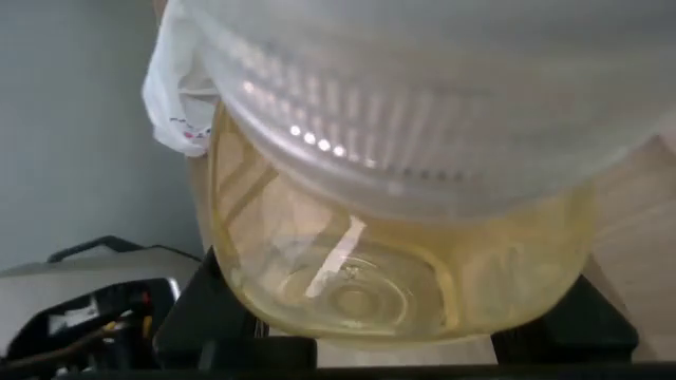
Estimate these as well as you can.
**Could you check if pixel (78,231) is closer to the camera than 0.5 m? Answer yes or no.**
No

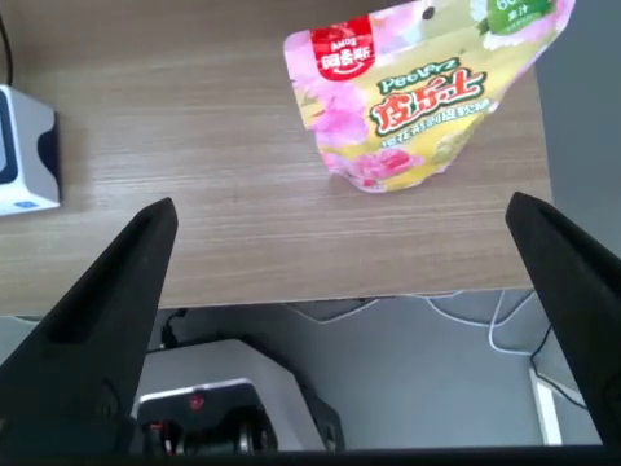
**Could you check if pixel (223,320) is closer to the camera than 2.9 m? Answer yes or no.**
Yes

